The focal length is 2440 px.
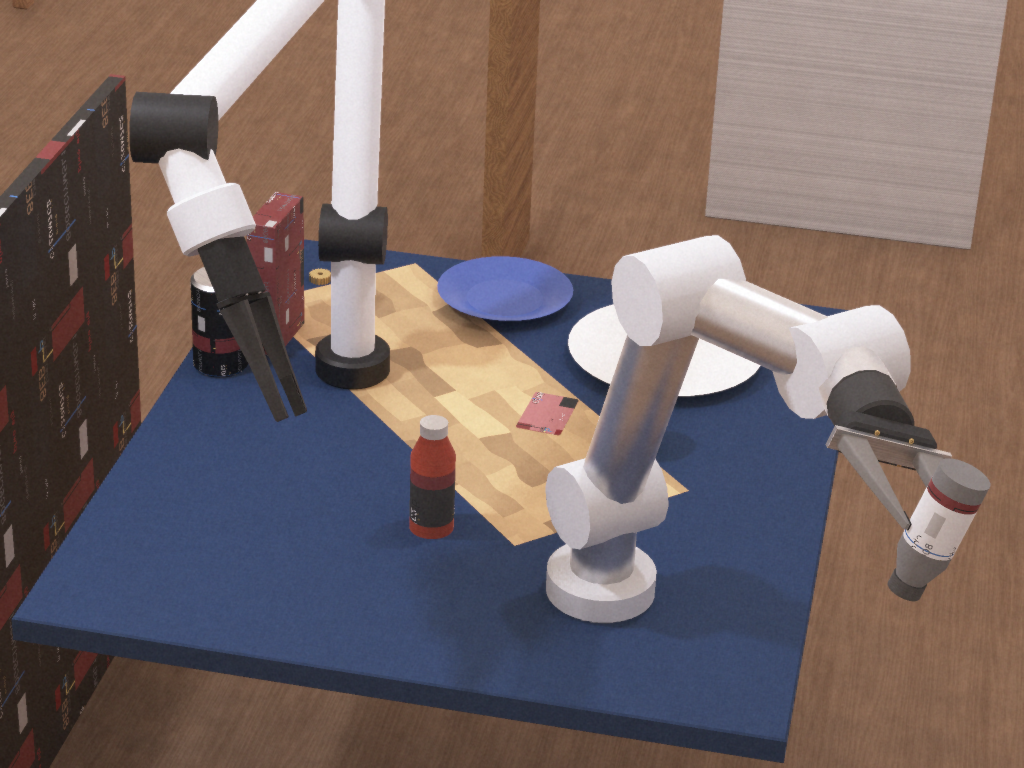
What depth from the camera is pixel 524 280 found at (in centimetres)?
313.8

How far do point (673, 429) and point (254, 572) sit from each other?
1.831ft

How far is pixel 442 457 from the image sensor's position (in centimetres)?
258.3

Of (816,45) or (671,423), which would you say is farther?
(816,45)

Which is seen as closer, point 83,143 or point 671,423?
point 671,423

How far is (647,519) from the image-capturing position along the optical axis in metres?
2.48

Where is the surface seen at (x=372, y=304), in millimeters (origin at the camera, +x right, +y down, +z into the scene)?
(-164, -94, 2871)

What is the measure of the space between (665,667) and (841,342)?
0.43 meters

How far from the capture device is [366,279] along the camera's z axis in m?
2.84

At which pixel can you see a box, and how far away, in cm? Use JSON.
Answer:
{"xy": [281, 258], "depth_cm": 290.5}

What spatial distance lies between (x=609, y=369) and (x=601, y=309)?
0.441ft

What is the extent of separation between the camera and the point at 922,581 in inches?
79.45

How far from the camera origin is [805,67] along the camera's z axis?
14.956 feet

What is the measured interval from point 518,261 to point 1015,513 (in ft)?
3.72

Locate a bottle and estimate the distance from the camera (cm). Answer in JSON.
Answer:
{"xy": [432, 480], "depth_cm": 259.0}

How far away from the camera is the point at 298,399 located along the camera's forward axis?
7.695 ft

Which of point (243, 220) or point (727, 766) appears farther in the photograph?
point (727, 766)

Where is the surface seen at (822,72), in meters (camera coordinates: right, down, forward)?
(0.581, -0.583, 4.557)

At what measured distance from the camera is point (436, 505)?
2607mm
